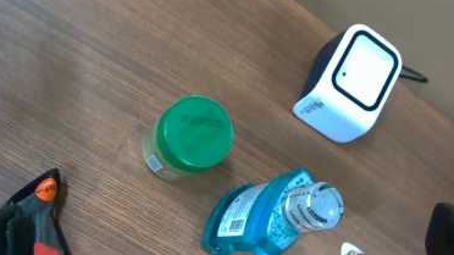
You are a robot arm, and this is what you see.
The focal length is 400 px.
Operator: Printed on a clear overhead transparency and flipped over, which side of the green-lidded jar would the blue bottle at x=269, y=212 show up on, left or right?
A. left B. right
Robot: A
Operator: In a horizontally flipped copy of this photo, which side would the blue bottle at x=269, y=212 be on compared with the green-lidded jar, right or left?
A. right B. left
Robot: B
